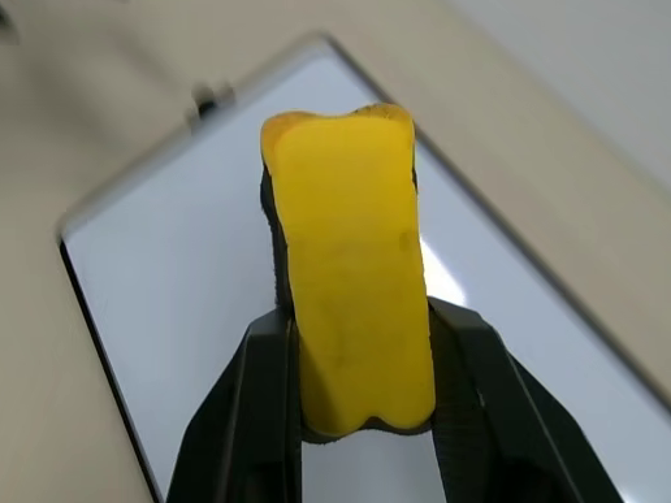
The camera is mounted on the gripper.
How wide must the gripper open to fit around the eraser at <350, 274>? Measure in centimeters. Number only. 2.3
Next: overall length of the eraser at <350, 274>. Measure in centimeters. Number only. 5.3
